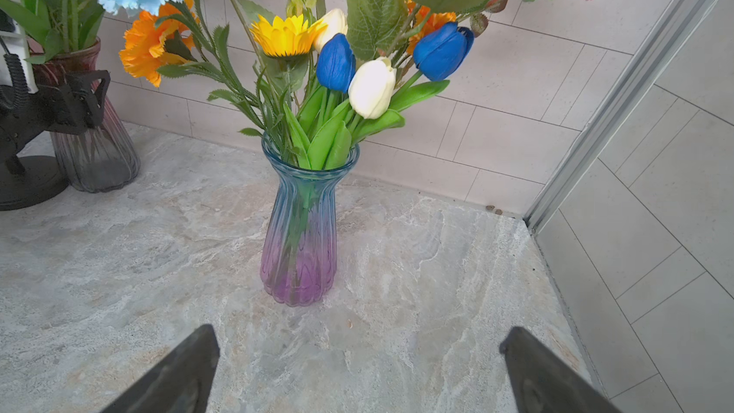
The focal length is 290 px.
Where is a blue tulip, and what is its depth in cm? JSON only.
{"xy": [439, 54], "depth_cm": 21.4}
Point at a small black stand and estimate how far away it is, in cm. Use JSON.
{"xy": [29, 179], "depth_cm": 45.6}
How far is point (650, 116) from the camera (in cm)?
44.7
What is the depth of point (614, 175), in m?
0.487
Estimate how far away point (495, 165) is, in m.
0.602
